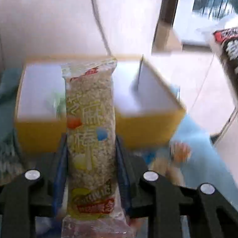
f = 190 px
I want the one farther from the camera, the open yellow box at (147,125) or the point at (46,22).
The point at (46,22).
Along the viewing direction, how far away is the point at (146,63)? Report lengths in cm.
About 49.2 centimetres.
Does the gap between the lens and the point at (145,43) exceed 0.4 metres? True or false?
True.
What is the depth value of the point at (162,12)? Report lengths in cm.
About 49.8 centimetres.
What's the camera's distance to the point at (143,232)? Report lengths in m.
About 0.291 metres.
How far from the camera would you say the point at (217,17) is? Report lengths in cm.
About 54.7 centimetres.
